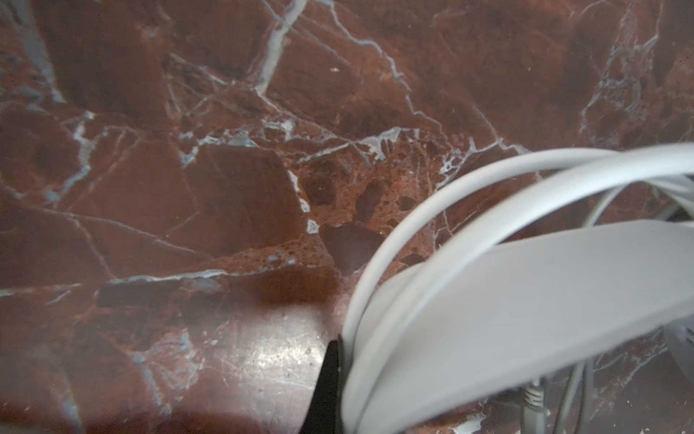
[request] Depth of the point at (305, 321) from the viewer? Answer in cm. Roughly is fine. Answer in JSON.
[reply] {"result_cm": 11}
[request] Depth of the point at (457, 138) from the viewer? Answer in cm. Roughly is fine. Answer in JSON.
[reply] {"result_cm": 12}
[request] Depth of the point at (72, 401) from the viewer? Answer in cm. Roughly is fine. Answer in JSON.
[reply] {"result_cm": 10}
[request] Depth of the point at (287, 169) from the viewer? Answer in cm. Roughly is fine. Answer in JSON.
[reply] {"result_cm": 10}
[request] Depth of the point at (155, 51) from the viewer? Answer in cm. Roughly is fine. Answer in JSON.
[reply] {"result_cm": 9}
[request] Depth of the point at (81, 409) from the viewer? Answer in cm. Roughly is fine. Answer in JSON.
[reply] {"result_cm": 10}
